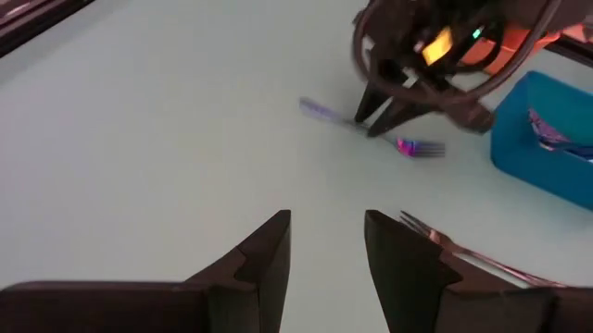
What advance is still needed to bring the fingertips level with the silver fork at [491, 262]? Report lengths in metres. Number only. 0.158
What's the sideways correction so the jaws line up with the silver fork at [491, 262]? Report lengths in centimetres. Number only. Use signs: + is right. +18.6
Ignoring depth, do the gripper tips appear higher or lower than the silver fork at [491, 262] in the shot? higher
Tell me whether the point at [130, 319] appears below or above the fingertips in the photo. below
